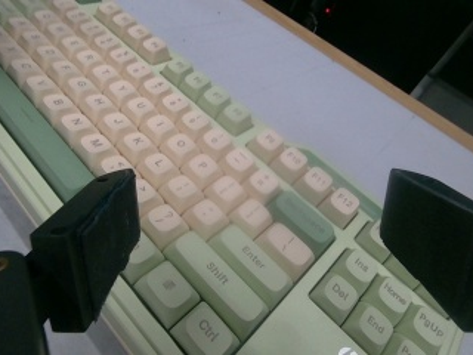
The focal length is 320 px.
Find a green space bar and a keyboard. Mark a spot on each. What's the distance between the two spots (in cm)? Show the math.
Green space bar: pixel (65, 173), depth ≈ 15.0 cm
Keyboard: pixel (263, 274), depth ≈ 14.3 cm
Offset across the image ≈ 10.3 cm
Depth offset = 15.0 - 14.3 = 0.7 cm
Straight-line distance = √(offset across the image² + depth offset²) = √(10.3² + 0.7²) = 10.3 cm
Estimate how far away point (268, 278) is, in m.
0.142
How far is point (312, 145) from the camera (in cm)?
27.3
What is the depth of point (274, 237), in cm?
15.7
